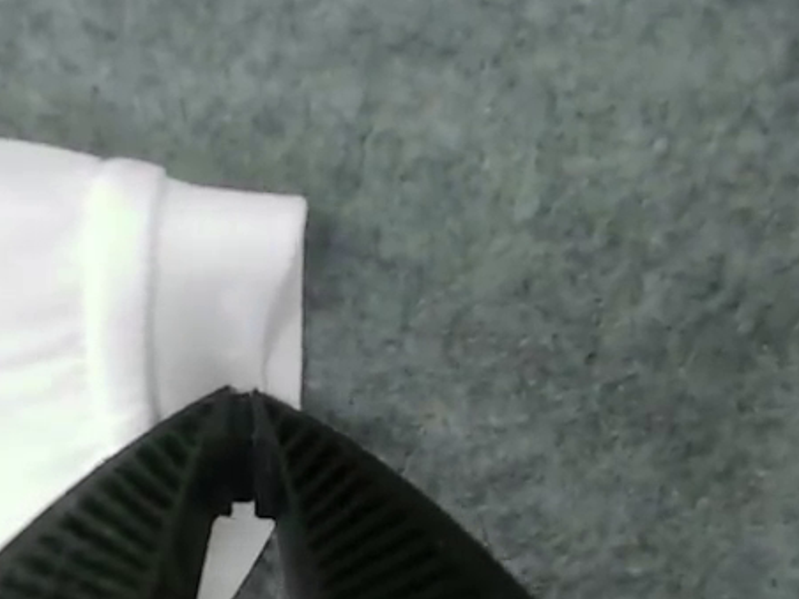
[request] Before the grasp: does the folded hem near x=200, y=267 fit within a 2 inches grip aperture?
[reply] Yes
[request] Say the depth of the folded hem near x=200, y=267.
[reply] 0.110 meters
